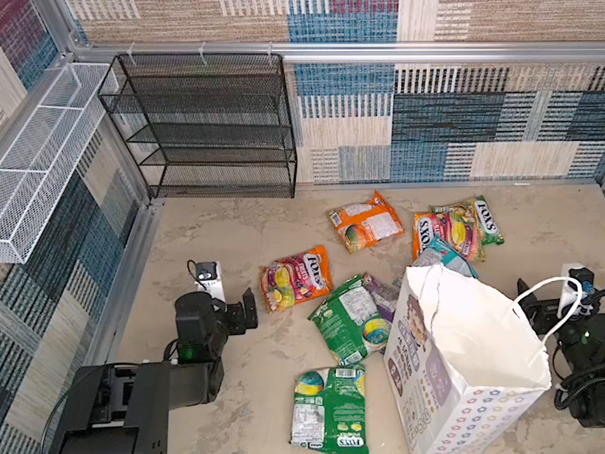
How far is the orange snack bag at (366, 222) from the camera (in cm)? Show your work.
Actual span ≈ 14.1 cm
Endpoints: (339, 234), (393, 210)
Apparent span = √((393 - 339)² + (234 - 210)²) = 59 px
Focal length ≈ 480 px
Depth = focal length · actual span / apparent span = 480 · 14.1 / 59 = 114.7 cm
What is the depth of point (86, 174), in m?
1.017
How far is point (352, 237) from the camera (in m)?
1.100
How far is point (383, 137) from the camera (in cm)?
117.5
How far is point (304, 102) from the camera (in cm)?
109.4
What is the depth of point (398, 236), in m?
1.135
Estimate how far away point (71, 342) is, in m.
0.945
